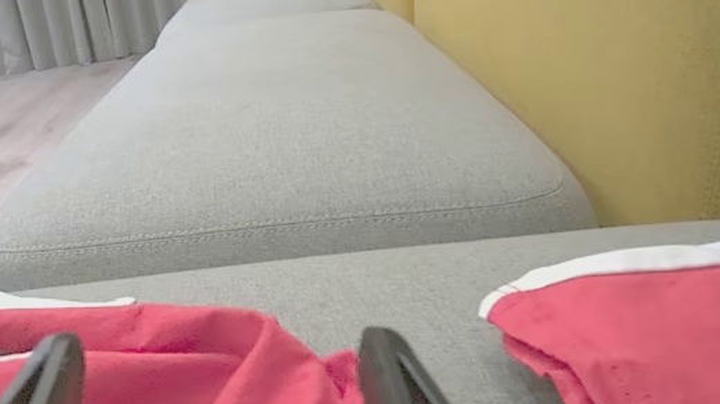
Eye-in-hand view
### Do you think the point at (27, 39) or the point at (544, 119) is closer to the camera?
point at (544, 119)

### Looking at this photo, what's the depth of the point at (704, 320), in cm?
25.0

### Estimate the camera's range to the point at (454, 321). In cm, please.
32.6

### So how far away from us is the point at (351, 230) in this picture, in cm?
57.0

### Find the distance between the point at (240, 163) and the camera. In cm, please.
62.7

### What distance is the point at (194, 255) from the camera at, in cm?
55.8

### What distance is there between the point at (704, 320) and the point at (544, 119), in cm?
58.1

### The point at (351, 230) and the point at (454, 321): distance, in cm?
25.1

